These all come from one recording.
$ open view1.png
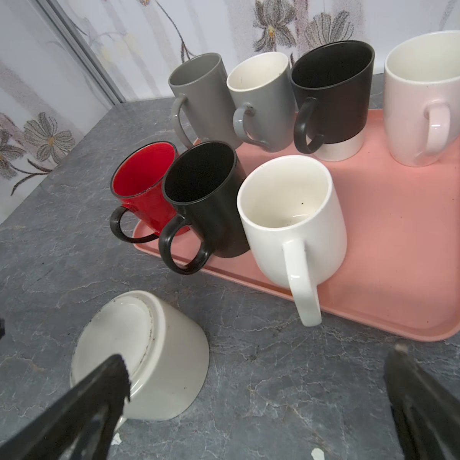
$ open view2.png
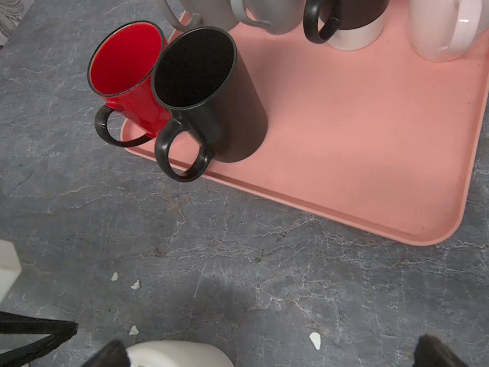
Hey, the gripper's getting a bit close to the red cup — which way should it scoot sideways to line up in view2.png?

left

